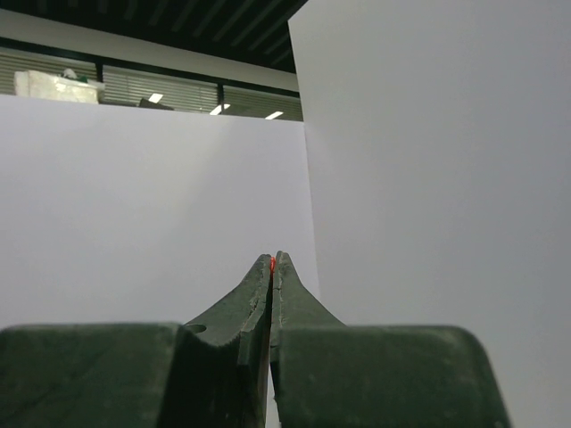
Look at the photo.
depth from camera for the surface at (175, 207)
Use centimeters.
roughly 73.8 cm

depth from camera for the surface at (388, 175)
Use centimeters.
roughly 69.5 cm

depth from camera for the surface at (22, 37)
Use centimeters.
roughly 212.4 cm

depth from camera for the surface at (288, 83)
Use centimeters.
roughly 314.6 cm

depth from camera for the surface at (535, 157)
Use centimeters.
roughly 46.8 cm

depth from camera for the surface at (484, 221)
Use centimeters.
roughly 54.0 cm

